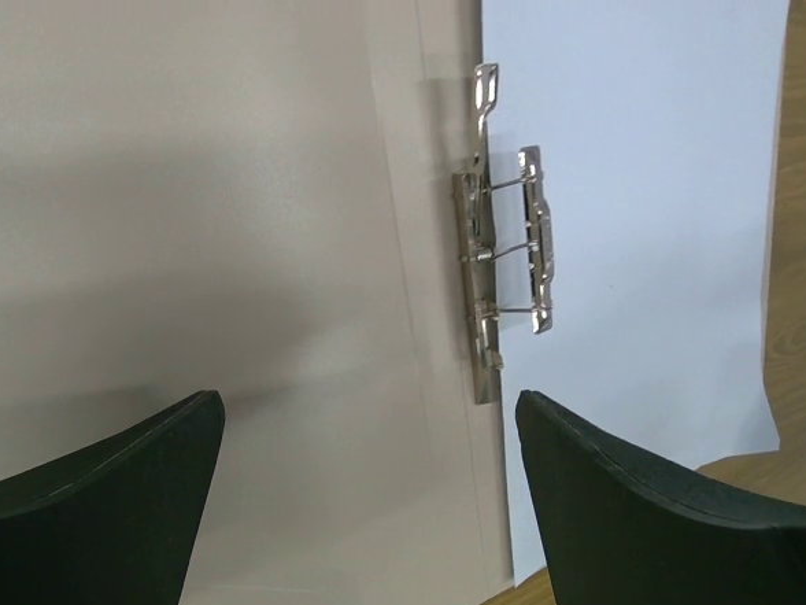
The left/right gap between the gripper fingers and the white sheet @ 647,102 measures 4.9in right.
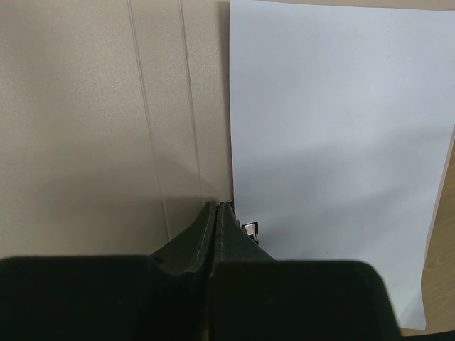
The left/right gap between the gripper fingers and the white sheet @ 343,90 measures 2.9in right.
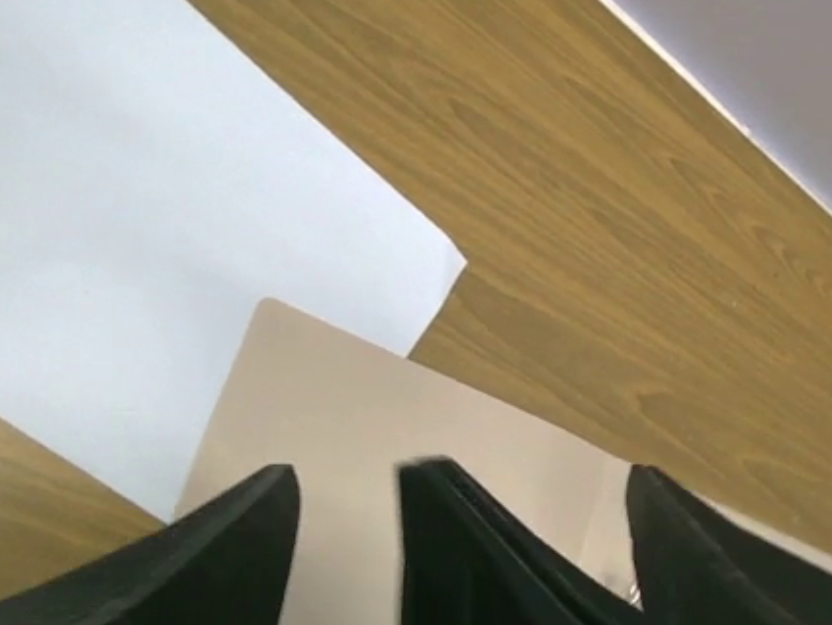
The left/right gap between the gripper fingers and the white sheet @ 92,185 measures 7.0in left.
